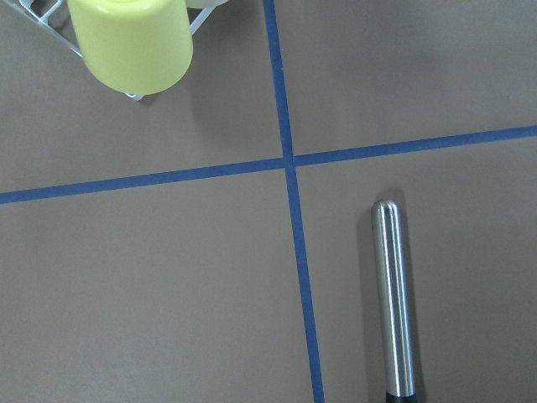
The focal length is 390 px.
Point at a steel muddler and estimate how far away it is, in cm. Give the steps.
Location: (394, 302)
Opposite edges: (380, 303), (409, 300)
Span in pixels = √((409 - 380)² + (303 - 300)²) = 29 px
True span ≈ 2.7 cm
Distance from the camera = focal length × true span / span in pixels = 390 × 2.7 / 29 = 36.3 cm
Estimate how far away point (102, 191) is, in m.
0.35
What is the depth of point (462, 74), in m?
0.35
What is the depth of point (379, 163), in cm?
35.5
